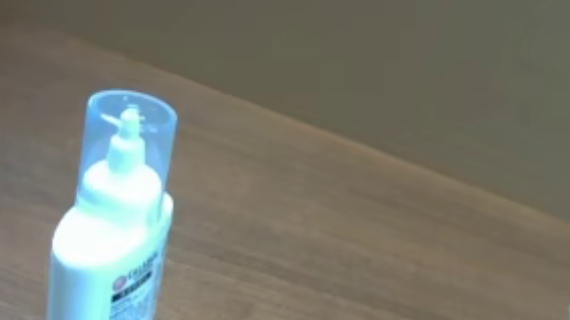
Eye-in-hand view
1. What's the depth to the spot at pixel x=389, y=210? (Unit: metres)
0.525 m, roughly.
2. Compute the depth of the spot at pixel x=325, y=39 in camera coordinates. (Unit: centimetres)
Close to 60.2 cm.
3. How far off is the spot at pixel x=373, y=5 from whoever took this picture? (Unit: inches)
That's 22.7 in.
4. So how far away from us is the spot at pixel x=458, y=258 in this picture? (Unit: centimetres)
48.5 cm, roughly.
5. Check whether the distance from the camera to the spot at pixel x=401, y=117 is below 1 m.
Yes
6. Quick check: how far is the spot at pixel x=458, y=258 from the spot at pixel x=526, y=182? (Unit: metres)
0.155 m or so.
